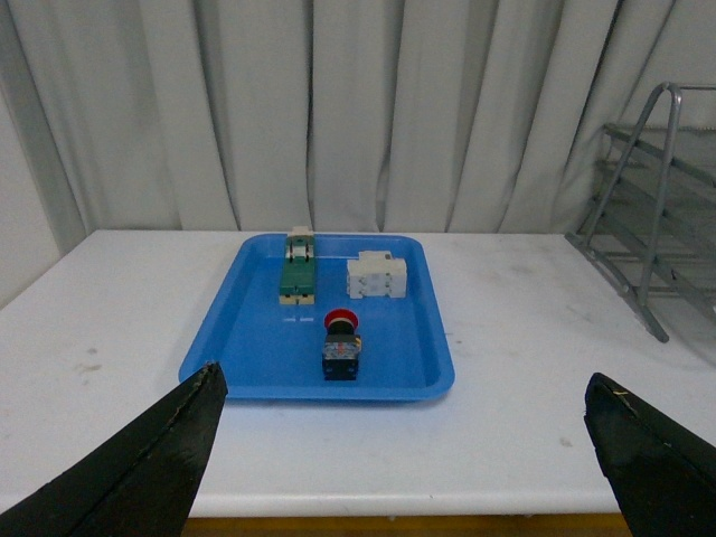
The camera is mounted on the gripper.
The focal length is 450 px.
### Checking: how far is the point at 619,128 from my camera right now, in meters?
0.646 meters

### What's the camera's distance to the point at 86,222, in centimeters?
74.9 centimeters

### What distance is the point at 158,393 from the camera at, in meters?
0.449 meters

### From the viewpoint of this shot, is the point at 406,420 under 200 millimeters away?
No

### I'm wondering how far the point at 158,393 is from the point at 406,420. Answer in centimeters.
25.0 centimeters

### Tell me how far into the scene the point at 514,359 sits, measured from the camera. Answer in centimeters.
49.7 centimeters

